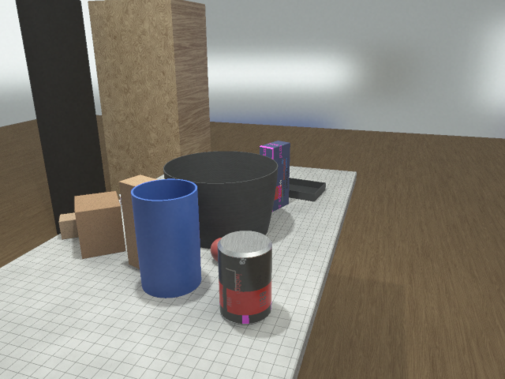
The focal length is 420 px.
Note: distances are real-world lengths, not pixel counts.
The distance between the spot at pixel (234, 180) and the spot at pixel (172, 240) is 0.358 m.
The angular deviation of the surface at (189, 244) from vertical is 0 deg.
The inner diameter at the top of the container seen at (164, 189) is 0.091 m.
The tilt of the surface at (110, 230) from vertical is 0 deg.
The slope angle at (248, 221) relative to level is 81 deg.
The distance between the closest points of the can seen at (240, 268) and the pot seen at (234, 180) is 0.137 m.
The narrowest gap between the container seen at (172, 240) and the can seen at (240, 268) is 0.058 m.
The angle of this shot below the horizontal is 20 deg.
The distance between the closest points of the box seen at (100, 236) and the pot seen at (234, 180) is 0.089 m.
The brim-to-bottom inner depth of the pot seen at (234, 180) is 0.133 m.
